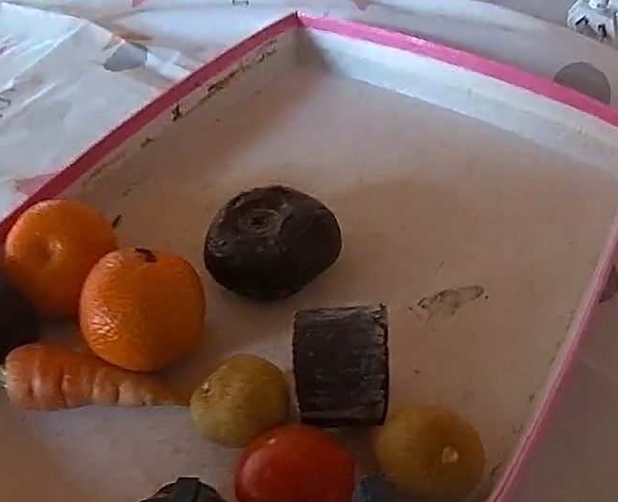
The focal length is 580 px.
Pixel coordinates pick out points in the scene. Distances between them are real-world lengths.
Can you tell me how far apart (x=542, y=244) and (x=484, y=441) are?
0.085 m

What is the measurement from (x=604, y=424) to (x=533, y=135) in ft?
0.450

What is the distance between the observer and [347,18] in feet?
1.044

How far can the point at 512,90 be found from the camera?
0.807 ft

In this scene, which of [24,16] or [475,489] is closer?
[475,489]

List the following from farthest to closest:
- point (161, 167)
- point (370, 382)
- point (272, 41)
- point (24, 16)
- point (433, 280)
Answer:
point (24, 16)
point (272, 41)
point (161, 167)
point (433, 280)
point (370, 382)

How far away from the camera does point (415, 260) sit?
0.206m

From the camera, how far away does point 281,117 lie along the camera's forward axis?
270mm

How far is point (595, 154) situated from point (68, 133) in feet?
0.853

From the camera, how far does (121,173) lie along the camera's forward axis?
236mm

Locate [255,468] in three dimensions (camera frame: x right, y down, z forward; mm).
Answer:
(-13, 53, 135)

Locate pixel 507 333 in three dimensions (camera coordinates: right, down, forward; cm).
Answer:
(6.6, 2.6, 18.3)

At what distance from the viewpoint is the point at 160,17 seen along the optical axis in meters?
0.370

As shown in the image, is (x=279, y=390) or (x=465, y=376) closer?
(x=279, y=390)

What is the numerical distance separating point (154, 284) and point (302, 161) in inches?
4.14

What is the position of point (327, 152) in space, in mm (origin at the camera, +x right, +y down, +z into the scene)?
(8, -43, 251)

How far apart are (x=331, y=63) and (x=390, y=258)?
0.134 m

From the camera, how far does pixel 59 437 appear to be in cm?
16.6

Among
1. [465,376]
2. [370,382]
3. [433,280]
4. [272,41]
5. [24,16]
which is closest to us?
[370,382]

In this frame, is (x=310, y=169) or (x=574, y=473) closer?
(x=574, y=473)

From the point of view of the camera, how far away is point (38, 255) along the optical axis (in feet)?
0.586

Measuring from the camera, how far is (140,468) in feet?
0.518

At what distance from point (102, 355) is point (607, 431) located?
160 mm
